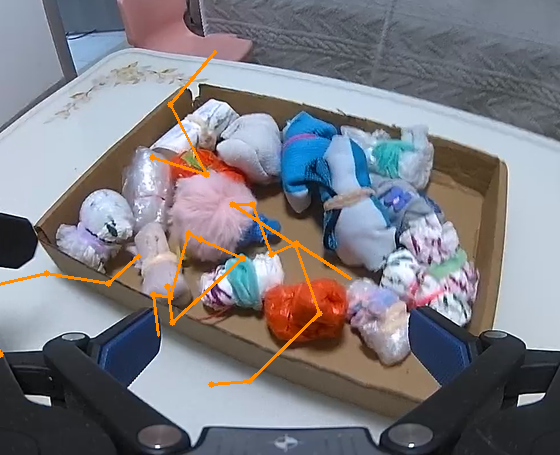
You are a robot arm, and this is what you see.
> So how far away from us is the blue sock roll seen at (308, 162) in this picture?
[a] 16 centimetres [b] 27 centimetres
[b]
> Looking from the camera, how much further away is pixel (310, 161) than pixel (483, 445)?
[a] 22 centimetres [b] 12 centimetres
[a]
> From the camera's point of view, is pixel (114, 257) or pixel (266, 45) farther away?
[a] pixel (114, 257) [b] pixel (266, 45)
[b]
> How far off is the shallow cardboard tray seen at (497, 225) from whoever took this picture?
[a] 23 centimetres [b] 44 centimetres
[a]
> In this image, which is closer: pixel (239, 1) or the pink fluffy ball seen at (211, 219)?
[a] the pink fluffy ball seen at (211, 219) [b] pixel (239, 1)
[a]
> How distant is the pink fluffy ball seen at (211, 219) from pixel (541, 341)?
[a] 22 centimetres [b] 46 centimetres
[a]
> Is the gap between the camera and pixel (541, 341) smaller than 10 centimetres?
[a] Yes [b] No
[b]
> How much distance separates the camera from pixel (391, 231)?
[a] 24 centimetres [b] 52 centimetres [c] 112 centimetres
[a]
